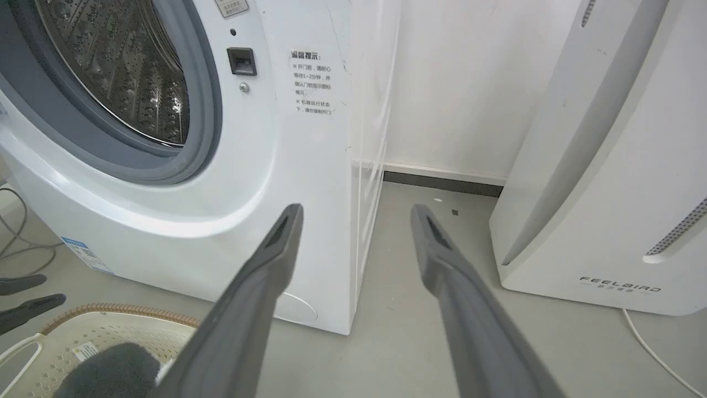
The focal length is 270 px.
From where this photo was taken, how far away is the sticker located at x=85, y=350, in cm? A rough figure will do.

41

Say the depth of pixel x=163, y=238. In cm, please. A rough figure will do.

42

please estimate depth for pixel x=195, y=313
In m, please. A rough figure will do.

0.54

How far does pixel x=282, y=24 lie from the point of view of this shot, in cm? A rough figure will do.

19

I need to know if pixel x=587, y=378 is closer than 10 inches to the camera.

No.

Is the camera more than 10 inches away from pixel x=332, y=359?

Yes.

